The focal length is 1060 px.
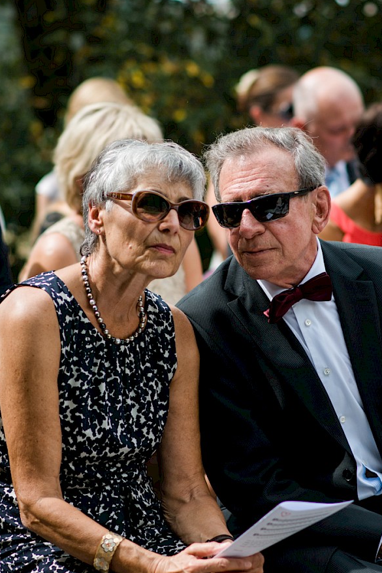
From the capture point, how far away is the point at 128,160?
2.92 metres

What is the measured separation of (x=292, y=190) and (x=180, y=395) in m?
0.69

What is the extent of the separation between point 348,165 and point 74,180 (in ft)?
6.84

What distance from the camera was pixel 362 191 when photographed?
447cm

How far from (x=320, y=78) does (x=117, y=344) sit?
10.6ft

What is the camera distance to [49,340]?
2793mm

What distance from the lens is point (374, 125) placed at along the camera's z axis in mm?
4412

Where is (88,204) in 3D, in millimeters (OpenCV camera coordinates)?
(-290, -233, 3014)

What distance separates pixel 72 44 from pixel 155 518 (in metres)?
5.70

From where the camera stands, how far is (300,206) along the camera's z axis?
3.13m

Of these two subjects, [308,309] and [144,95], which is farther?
[144,95]

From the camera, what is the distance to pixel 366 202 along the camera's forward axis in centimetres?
446

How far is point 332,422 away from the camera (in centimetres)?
303

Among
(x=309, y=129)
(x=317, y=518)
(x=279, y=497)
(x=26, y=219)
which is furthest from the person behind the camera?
(x=26, y=219)

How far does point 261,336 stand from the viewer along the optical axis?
3096mm

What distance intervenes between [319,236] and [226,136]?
1366 mm

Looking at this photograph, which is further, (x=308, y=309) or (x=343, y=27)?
(x=343, y=27)

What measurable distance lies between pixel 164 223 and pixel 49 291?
362 mm

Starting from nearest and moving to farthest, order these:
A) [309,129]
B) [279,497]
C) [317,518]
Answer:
[317,518] → [279,497] → [309,129]

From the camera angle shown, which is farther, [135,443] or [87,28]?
[87,28]

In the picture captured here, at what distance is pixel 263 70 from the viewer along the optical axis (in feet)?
21.5

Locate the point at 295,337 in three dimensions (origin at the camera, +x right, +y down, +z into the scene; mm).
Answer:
(309, 151, 3116)

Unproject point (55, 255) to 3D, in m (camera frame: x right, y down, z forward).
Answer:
(-0.51, -0.12, 4.01)
